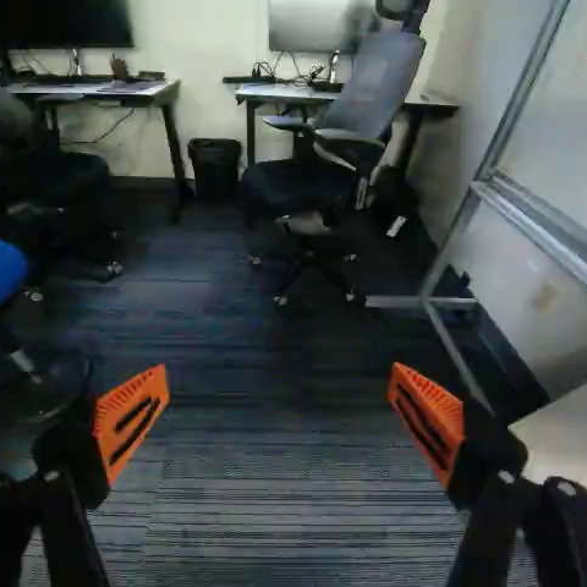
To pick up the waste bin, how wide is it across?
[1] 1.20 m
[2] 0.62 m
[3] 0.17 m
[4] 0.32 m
4
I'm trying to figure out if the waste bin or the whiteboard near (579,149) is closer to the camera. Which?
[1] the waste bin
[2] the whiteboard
2
